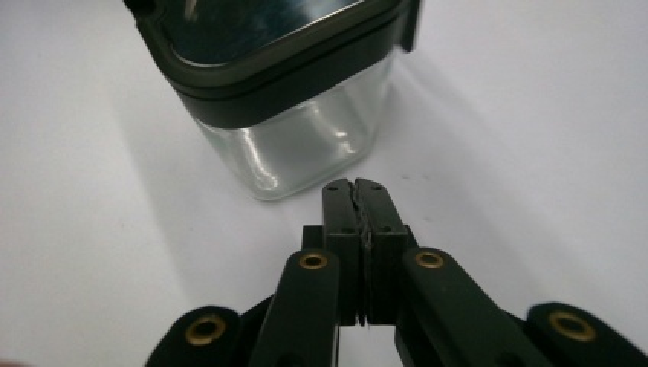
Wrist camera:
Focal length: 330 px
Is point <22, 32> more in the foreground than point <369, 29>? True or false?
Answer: False.
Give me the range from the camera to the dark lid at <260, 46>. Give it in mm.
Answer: Approx. 80 mm.
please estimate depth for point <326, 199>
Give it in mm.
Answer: Approx. 95 mm.
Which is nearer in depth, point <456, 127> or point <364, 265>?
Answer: Point <364, 265>.
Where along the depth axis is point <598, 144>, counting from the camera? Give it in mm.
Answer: Approx. 164 mm.
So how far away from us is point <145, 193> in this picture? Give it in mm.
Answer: Approx. 161 mm.
